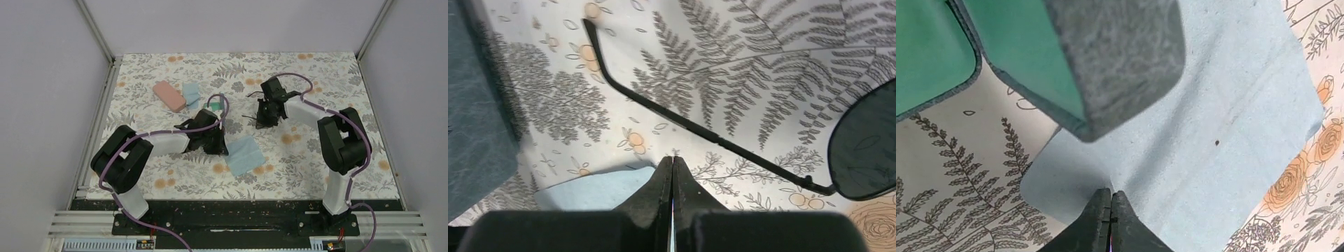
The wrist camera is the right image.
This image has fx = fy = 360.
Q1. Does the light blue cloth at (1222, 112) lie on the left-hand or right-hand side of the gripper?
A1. Right.

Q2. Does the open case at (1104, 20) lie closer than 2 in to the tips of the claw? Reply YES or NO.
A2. NO.

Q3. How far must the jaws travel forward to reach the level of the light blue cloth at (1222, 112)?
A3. 4.3 cm.

